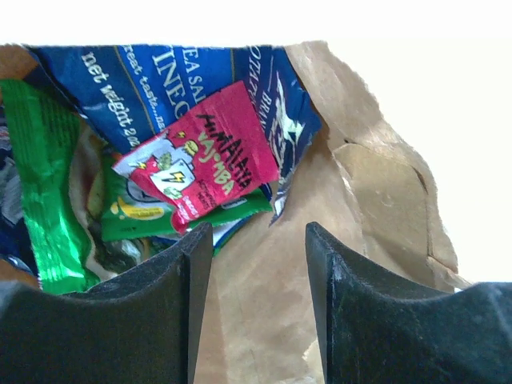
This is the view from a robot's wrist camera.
If the green packet at (134, 215) were nudged slightly rightward in the image, would it get farther sideways from the red packet at (212, 156)? -> No
Would you be wrong to say the green packet at (134, 215) is in neither the centre nor the left of the picture? -> Yes
Subtracting the camera distance of the blue packet at (289, 119) from that of the green packet at (134, 215), is the result negative or positive? -> Positive
Leaving out the nearer of the blue packet at (289, 119) and the green packet at (134, 215) to the camera, is the blue packet at (289, 119) the one left? -> No
If the wrist camera were aimed at the red packet at (212, 156), which way should it pan to aim at the blue packet at (289, 119), right or left? -> Right
